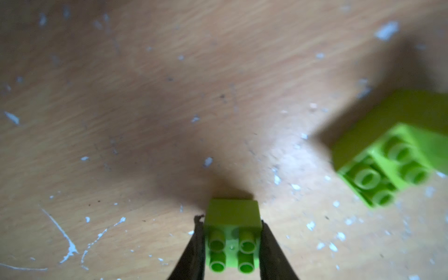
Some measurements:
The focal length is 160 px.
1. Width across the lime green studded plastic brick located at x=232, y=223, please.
That'd be about 2.9 centimeters.
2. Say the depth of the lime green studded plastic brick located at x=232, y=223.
I'd estimate 8.3 centimeters.
